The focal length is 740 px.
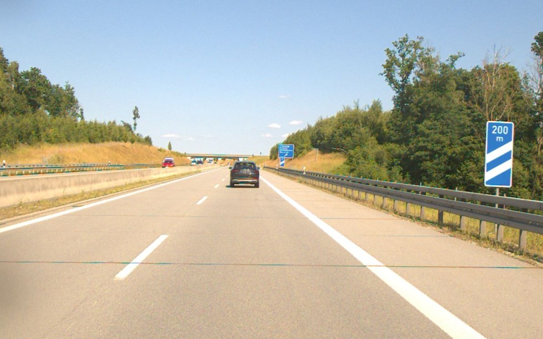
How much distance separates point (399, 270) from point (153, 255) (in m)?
3.98

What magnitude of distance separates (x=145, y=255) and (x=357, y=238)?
5.09m

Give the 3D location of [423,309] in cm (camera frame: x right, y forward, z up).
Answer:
(161, 790, -141)

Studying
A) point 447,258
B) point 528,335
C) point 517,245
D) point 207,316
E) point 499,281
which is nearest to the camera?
point 528,335

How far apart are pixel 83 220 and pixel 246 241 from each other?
6.25 meters

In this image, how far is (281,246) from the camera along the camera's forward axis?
13715 millimetres

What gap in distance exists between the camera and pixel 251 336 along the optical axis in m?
6.65

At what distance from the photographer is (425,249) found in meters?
13.7

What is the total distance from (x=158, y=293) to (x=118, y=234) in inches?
285

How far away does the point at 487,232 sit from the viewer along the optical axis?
17629mm

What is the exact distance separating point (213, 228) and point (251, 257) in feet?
17.5

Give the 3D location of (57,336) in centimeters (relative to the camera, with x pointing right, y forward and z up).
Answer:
(-187, 651, -139)

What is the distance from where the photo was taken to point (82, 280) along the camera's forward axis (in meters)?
9.54

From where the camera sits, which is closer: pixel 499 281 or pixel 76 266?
pixel 499 281

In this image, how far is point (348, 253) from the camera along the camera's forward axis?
12.9 metres

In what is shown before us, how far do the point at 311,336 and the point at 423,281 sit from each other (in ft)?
12.1

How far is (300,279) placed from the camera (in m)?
9.81

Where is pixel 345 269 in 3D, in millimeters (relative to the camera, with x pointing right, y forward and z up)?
(1083, 10943, -1400)

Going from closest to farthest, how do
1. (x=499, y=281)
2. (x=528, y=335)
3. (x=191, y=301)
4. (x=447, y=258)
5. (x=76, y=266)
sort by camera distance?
(x=528, y=335) < (x=191, y=301) < (x=499, y=281) < (x=76, y=266) < (x=447, y=258)

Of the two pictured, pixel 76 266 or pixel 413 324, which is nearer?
pixel 413 324

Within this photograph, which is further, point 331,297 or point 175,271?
point 175,271

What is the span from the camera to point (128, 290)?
8.96 m

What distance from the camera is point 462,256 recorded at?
12.6 meters
